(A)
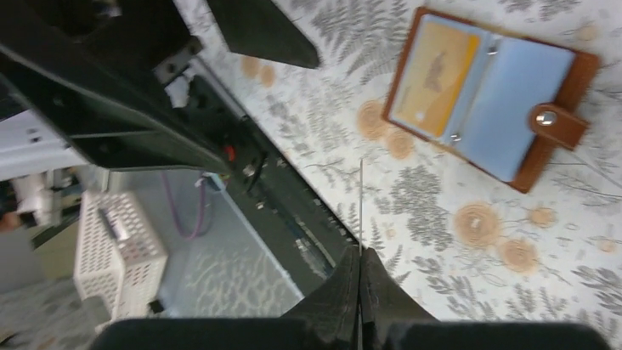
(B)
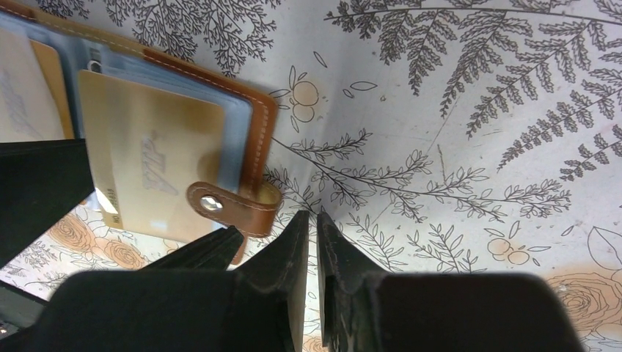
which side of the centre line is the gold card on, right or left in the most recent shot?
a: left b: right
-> a
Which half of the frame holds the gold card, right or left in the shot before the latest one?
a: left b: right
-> b
